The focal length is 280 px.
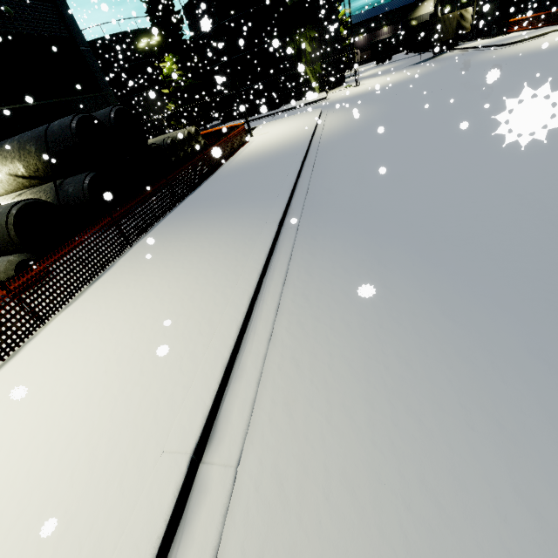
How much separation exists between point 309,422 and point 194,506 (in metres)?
1.29

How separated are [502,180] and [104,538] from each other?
8317mm

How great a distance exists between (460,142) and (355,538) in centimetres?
1004

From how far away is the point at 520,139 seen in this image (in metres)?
1.02

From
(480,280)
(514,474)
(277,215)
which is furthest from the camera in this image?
(277,215)

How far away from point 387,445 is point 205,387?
6.58 feet

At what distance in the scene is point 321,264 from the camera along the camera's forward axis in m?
5.18

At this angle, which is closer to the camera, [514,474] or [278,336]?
[514,474]

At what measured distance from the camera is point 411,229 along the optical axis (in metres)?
5.32

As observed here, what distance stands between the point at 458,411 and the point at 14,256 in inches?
400

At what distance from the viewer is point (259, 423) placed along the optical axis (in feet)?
10.1

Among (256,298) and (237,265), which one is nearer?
(256,298)

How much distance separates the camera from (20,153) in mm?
10367

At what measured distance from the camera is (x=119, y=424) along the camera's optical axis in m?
3.21

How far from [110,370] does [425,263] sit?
16.5 ft

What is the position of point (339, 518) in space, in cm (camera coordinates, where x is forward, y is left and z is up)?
(226, -49, -194)

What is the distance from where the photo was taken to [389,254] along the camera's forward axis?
16.1ft

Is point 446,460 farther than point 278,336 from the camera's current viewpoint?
No

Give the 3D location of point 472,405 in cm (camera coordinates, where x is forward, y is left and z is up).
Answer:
(266, -185, -121)

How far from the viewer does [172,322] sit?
455 centimetres

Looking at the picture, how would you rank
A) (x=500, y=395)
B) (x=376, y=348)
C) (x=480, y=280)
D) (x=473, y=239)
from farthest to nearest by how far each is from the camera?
1. (x=473, y=239)
2. (x=480, y=280)
3. (x=376, y=348)
4. (x=500, y=395)

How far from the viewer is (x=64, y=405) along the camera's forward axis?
3680mm

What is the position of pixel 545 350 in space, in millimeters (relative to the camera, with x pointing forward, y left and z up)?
(2881, -2750, -743)
